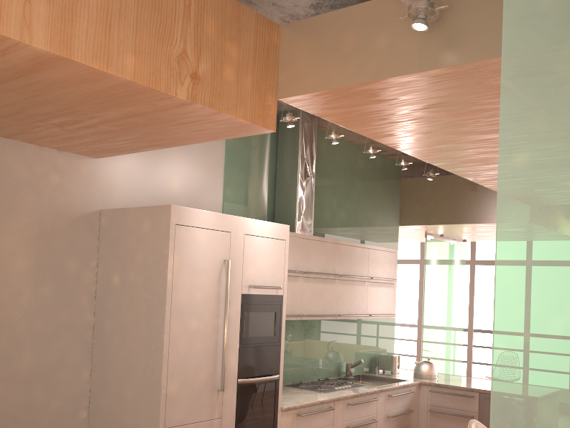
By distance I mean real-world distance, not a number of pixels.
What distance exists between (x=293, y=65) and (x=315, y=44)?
16 centimetres

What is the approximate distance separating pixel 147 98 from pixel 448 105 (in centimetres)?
155

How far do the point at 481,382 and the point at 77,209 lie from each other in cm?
455

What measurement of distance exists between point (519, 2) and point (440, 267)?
7346 millimetres

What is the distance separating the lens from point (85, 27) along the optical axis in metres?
2.53

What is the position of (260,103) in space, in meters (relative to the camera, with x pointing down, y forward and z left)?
(-0.57, 3.33, 0.12)

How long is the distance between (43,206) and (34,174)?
0.68ft

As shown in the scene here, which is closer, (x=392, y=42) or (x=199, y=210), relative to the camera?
(x=392, y=42)

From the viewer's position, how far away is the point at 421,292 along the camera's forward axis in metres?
12.1

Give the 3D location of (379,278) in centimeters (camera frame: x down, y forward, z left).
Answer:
(66, 644, -97)

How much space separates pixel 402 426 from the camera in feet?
20.2

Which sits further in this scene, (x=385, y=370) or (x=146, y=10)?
(x=385, y=370)

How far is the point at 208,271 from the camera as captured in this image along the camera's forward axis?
4.17m

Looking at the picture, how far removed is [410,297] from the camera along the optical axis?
1228 centimetres

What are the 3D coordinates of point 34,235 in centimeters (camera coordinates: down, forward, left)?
(14, 400, 157)

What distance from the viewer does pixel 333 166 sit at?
6619mm

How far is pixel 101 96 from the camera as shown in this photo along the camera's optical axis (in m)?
2.94

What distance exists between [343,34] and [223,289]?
1.88 m

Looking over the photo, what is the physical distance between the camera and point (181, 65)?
115 inches

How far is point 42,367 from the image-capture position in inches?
157

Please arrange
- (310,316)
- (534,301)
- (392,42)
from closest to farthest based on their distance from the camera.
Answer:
1. (534,301)
2. (392,42)
3. (310,316)

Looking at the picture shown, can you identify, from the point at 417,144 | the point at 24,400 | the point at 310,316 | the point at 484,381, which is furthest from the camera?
the point at 484,381

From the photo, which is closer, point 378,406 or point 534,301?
point 534,301
